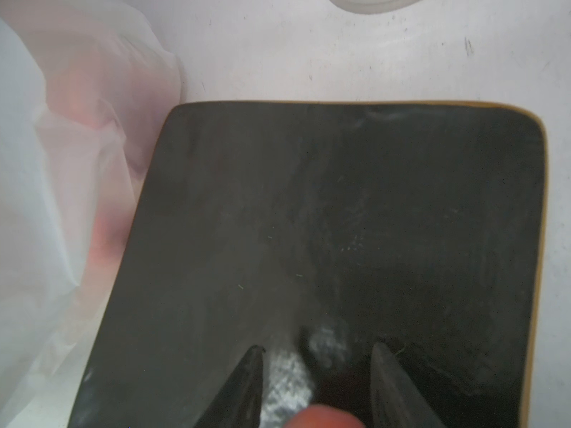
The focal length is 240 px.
Input: Which is nearer to us in this shot, the surface at (126,47) or the dark tray located at (388,186)? Use a full sentence.
Output: Comparing the surface at (126,47) and the dark tray located at (388,186), the smaller distance from the camera belongs to the dark tray located at (388,186).
Input: is the surface at (292,345) closer than 22 cm to the camera
Answer yes or no.
Output: yes
Input: Compare the surface at (363,248) with the surface at (314,31): which one is closer to the camera? Use a full sentence.
Output: For the surface at (363,248) versus the surface at (314,31), closer to the camera is the surface at (363,248).
Input: In this picture, how far from the camera is the surface at (340,230)? Give it in cm. Use a full sentence.
Output: The range from the camera to the surface at (340,230) is 10.8 cm.
Input: What is the depth value of the surface at (56,247)? Give it in cm. Tell me briefly.
Output: The camera depth at the surface at (56,247) is 10.7 cm.
Input: Check whether the distance from the camera to the surface at (395,385) exceeds 15 cm. Answer yes or no.
Output: no
